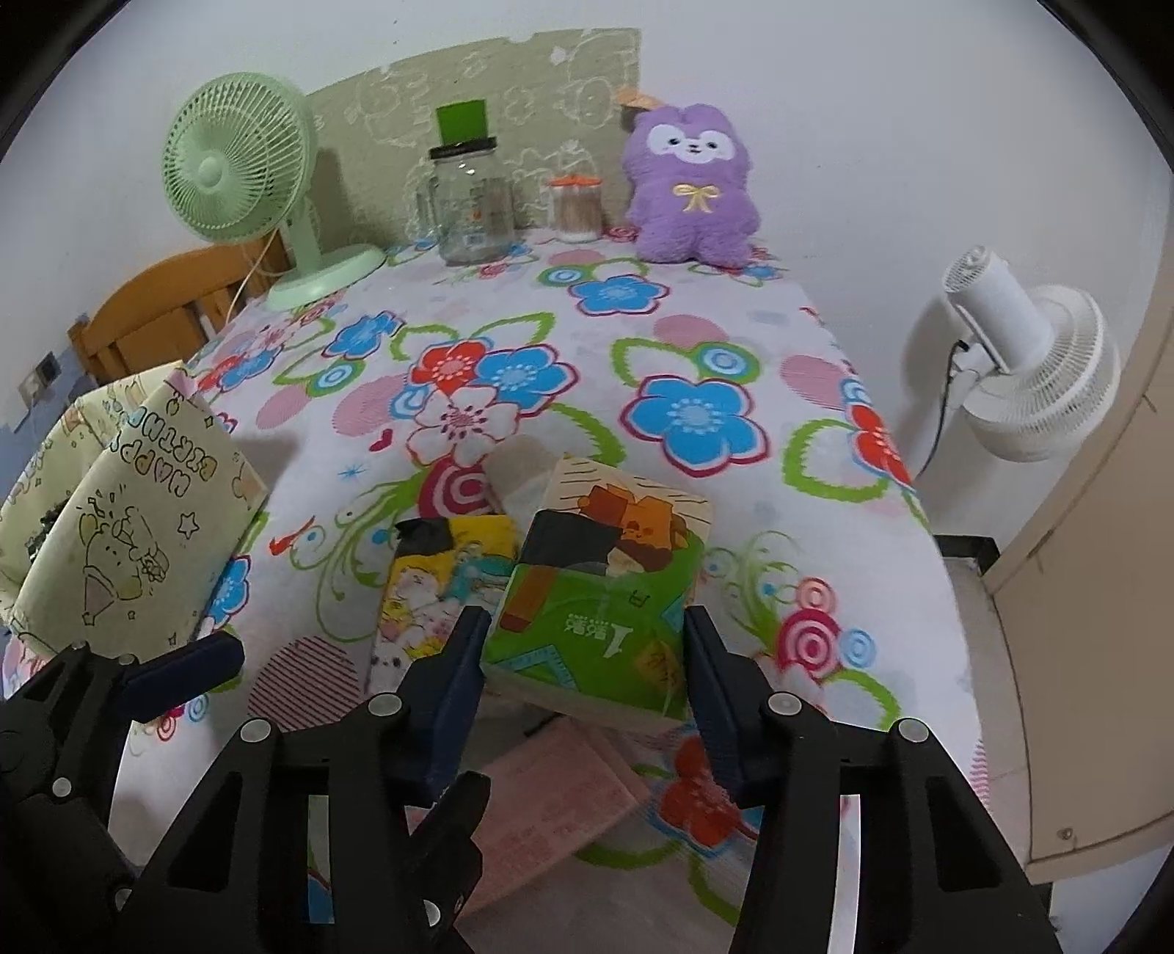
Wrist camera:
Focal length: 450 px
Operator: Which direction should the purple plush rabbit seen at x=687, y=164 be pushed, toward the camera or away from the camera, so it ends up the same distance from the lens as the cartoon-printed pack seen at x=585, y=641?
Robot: Toward the camera
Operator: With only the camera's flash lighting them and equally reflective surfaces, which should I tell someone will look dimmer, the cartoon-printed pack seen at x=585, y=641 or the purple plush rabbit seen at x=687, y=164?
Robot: The purple plush rabbit
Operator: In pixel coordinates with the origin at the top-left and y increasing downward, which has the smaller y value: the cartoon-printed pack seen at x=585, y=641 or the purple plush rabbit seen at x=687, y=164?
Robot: The purple plush rabbit
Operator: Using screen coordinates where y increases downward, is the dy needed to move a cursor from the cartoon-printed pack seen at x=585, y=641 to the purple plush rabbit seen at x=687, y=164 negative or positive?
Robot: Negative
